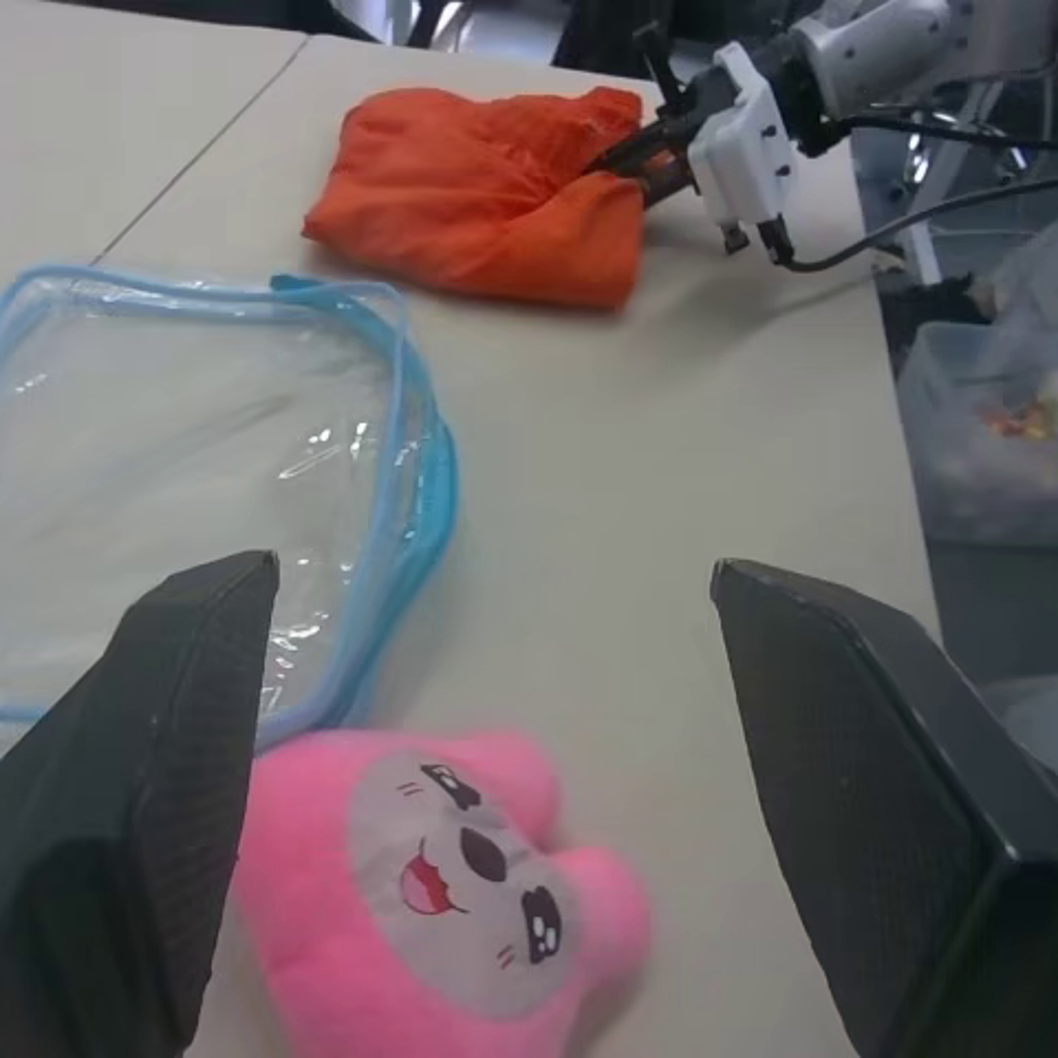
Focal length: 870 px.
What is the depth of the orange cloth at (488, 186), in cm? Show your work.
Physical span ≈ 17.0 cm
Edge pixels: (332, 171), (639, 201)
Apparent span = √((639 − 332)² + (201 − 171)²) = 308 px
Depth = focal length × physical span ÷ apparent span = 870 × 17.0 ÷ 308 = 48.0 cm
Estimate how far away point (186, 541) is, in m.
0.32
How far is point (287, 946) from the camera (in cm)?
19.6
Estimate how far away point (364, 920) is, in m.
0.20
